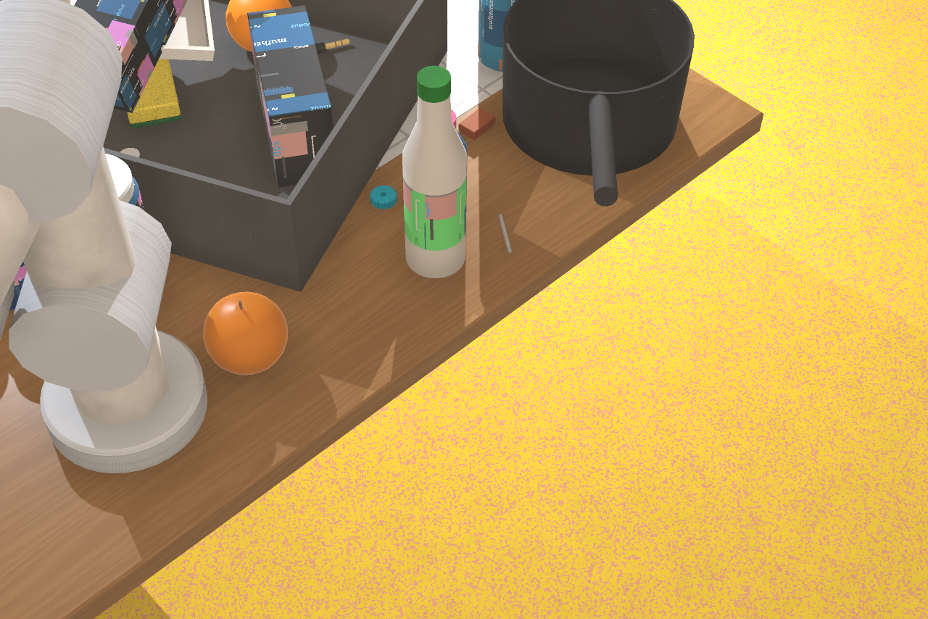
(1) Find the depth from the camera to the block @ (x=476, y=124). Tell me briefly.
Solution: Estimated at 1.46 metres.
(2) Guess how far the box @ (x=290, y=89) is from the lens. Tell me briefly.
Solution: Approximately 1.35 metres.
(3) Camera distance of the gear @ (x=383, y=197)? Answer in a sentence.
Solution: I'd say 1.39 metres.
